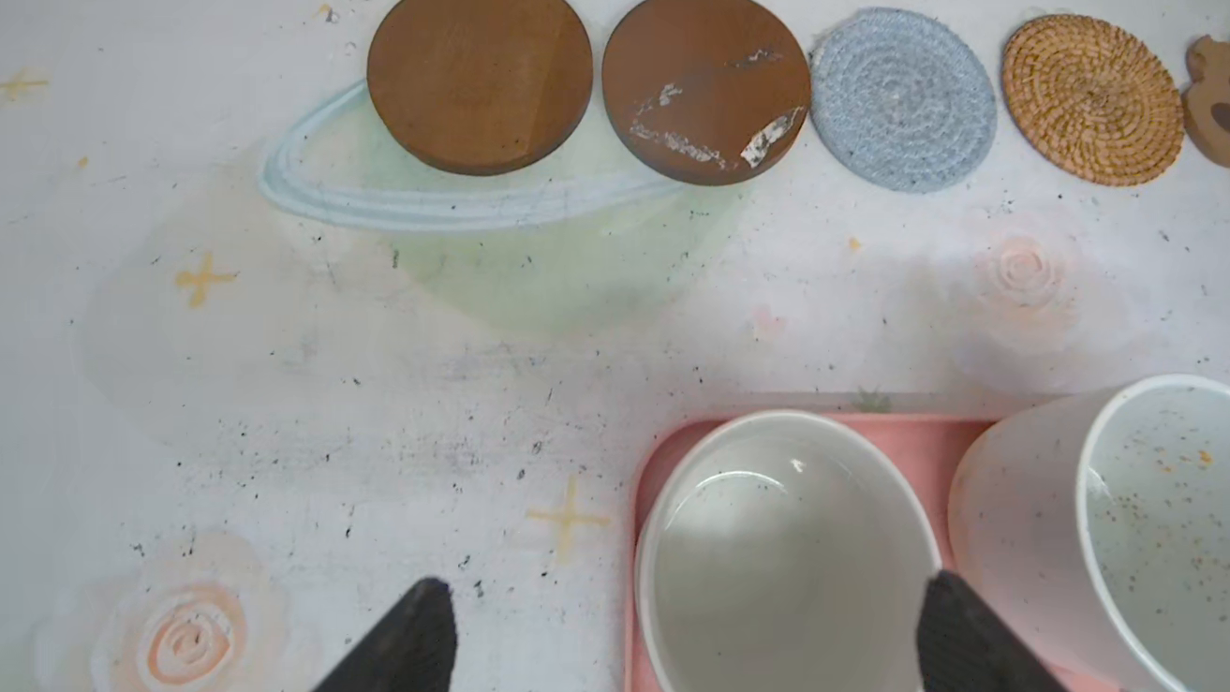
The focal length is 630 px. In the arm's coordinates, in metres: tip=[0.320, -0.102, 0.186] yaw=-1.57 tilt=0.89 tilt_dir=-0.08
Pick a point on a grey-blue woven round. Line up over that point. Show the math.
Grey-blue woven round: at (900, 99)
Going straight down, the gripper lands at: (652, 594)
Gap right in the image ≈ 0.133 m
Gap up in the image ≈ 0.219 m
Image right, in the arm's axes = (cos(yaw), sin(yaw)) = (cos(-1.57), sin(-1.57)) = (0.001, -1.000)
Image up, in the arm's axes = (-sin(yaw), cos(yaw)) = (1.000, 0.001)
Move = gap right × image right + gap up × image up = 0.133 × (0.001, -1.000) + 0.219 × (1.000, 0.001) = (0.219, -0.133) m
Goal = tip + move = (0.320, -0.102) + (0.219, -0.133) = (0.539, -0.235) m
Distance to move = √(0.219² + (-0.133)²) = 0.256 m
Lined up before the move (within 0.02 m)? 0.256 ≥ 0.02, so no
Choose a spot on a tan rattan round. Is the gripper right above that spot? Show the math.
Tan rattan round: at (1091, 99)
Going straight down, the gripper lands at: (652, 594)
Gap right in the image ≈ 0.248 m
Gap up in the image ≈ 0.229 m
Image right, in the arm's axes = (cos(yaw), sin(yaw)) = (cos(-1.57), sin(-1.57)) = (0.001, -1.000)
Image up, in the arm's axes = (-sin(yaw), cos(yaw)) = (1.000, 0.001)
Move = gap right × image right + gap up × image up = 0.248 × (0.001, -1.000) + 0.229 × (1.000, 0.001) = (0.229, -0.248) m
Goal = tip + move = (0.320, -0.102) + (0.229, -0.248) = (0.549, -0.350) m
Distance to move = √(0.229² + (-0.248)²) = 0.338 m
Lined up (within 0.02 m)? 0.338 ≥ 0.02, so no
